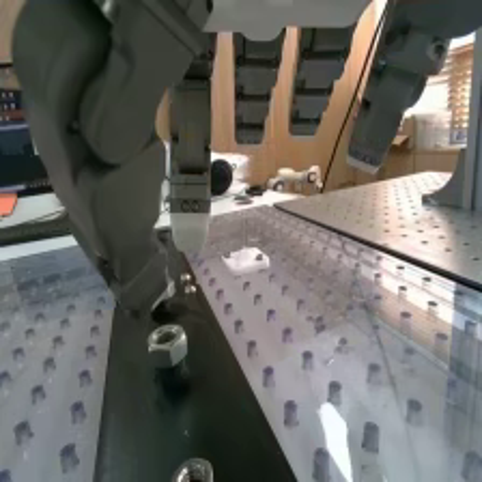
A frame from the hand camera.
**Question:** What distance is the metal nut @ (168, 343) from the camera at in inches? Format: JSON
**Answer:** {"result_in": 6.1}

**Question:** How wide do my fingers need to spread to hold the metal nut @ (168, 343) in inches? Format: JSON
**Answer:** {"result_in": 0.7}

